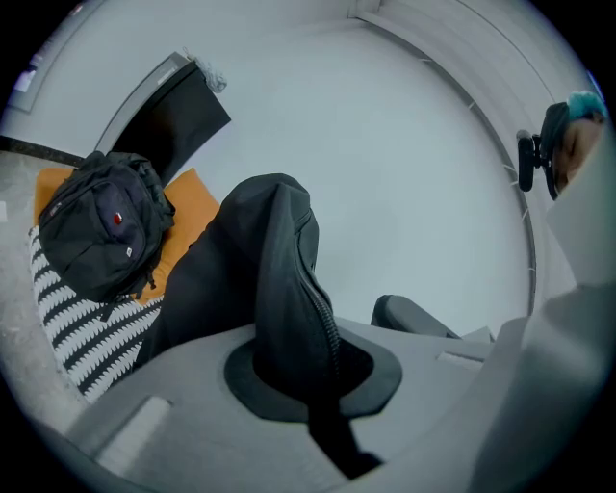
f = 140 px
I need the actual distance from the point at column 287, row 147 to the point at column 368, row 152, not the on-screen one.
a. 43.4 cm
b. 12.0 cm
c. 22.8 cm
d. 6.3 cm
a. 43.4 cm
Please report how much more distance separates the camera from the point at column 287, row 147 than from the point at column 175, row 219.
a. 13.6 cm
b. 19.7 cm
b. 19.7 cm
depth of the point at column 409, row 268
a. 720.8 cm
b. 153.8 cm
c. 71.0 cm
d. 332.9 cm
c. 71.0 cm
